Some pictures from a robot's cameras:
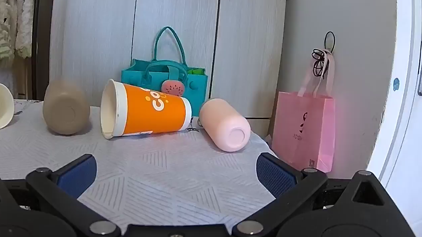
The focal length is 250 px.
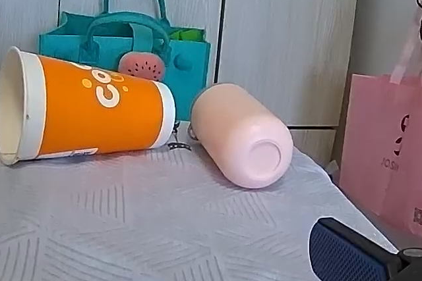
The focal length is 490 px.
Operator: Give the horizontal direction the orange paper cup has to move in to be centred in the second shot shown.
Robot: right
